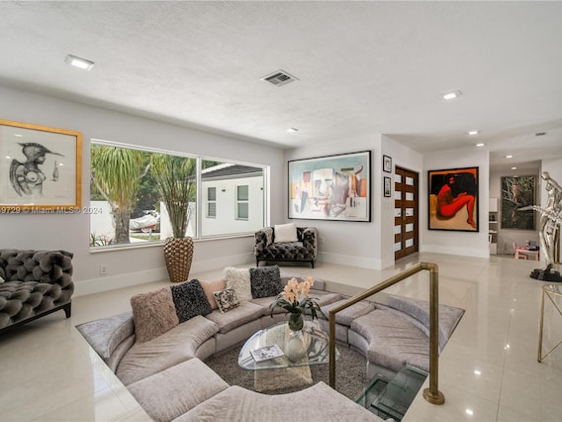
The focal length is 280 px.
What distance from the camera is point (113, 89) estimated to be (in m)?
3.35

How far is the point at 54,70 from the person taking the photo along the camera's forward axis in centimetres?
292

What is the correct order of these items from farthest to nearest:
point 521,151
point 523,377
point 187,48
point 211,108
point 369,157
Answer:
point 521,151, point 369,157, point 211,108, point 187,48, point 523,377

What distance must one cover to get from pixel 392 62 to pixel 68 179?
4107 millimetres

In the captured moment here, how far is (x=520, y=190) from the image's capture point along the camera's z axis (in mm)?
8777

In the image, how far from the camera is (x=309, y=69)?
277 cm

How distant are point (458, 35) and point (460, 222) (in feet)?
17.9

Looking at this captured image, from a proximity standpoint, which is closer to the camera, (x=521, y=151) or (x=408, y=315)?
(x=408, y=315)

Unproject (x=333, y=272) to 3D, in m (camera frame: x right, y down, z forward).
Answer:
(0.94, 1.08, 4.84)

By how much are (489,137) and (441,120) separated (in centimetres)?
172

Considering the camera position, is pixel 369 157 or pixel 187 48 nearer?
pixel 187 48

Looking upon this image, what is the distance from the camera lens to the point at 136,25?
2164 millimetres

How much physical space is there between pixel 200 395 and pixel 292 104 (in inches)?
131

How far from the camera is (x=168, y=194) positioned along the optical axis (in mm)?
4487

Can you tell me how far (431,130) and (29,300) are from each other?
5.81m

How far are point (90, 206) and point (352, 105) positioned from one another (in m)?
3.89

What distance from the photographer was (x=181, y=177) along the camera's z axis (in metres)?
4.72

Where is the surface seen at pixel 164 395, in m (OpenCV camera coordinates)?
(-0.75, 1.19, 1.83)

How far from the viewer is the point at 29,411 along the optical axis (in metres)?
1.72

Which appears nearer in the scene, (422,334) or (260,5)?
(260,5)

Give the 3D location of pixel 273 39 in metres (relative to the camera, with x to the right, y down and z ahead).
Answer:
(-0.06, -1.40, 2.27)

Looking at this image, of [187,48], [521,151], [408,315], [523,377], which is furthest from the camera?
[521,151]

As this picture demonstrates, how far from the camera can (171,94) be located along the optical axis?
346 cm
